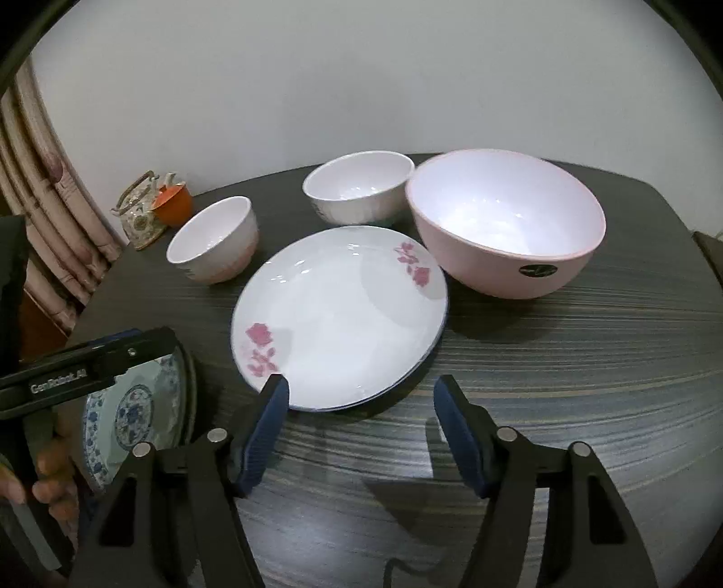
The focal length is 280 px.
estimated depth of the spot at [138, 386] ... 21.8 cm
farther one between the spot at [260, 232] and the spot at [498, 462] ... the spot at [260, 232]
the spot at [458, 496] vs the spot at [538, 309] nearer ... the spot at [458, 496]
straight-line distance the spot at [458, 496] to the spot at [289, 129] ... 52.9 cm
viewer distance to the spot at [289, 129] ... 40.1 cm
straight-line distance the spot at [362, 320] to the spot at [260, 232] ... 21.5 cm
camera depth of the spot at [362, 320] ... 21.7 cm
